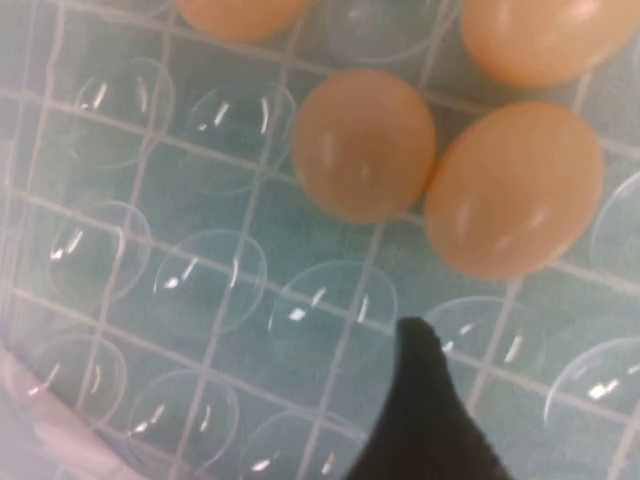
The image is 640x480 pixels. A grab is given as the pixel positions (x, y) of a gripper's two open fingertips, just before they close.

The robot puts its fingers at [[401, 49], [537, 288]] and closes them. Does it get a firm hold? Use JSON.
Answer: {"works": true}

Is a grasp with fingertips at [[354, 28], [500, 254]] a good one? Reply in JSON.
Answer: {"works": false, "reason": "finger_hits_object"}

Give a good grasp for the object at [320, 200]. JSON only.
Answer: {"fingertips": [[408, 280], [472, 75]]}

